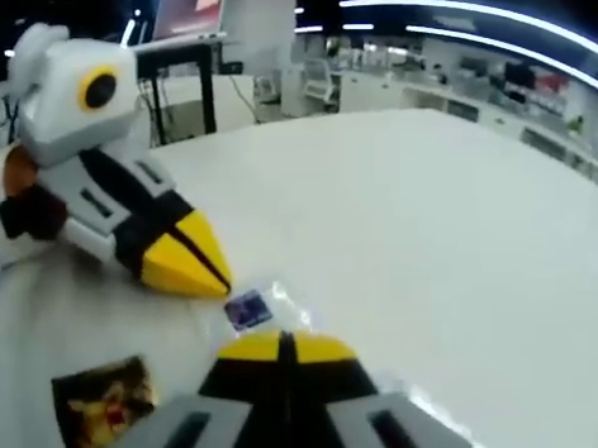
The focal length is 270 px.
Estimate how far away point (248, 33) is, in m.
3.570
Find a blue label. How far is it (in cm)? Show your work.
Pixel: (248, 310)
Opposite edges: (229, 320), (265, 302)
Size in pixels = sqrt((265 - 229)^2 + (320 - 302)^2) = 40 px
Real size ≈ 2.3 cm
Distance = focal length * real size / size in pixels = 270 * 2.3 / 40 = 15.5 cm
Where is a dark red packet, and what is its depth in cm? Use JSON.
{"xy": [109, 405], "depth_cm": 8.1}
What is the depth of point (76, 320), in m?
0.121
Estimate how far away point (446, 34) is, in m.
3.426
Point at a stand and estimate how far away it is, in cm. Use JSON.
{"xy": [205, 89], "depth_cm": 64.7}
